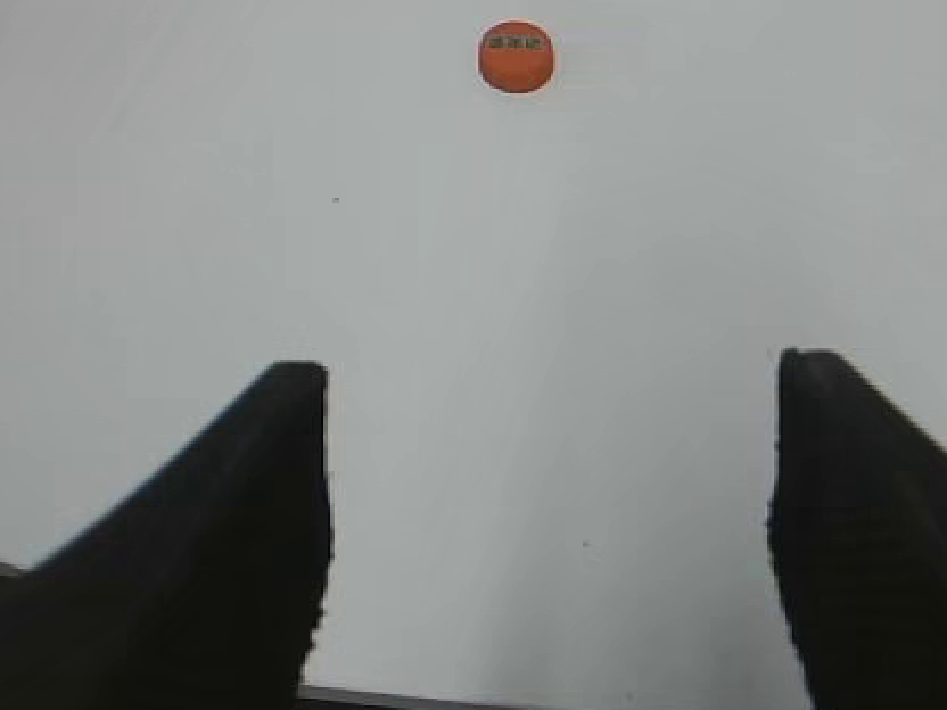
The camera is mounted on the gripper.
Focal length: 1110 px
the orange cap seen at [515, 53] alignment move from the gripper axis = left 1.1 cm / down 5.0 cm
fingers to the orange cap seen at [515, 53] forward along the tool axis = 31.8 cm
